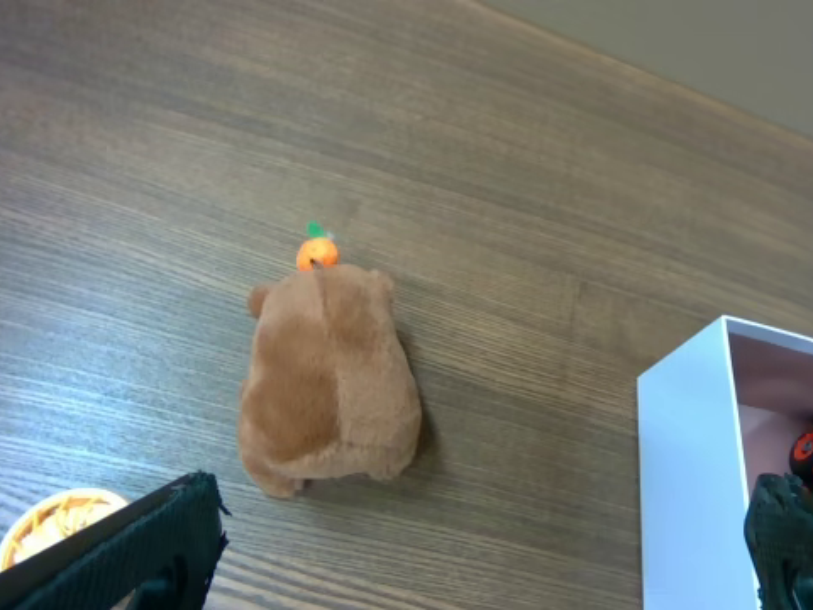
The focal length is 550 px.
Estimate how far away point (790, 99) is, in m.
0.541
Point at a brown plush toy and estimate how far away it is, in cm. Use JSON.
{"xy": [329, 421], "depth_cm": 22.1}
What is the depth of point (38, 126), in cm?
33.5
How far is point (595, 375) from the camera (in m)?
0.357
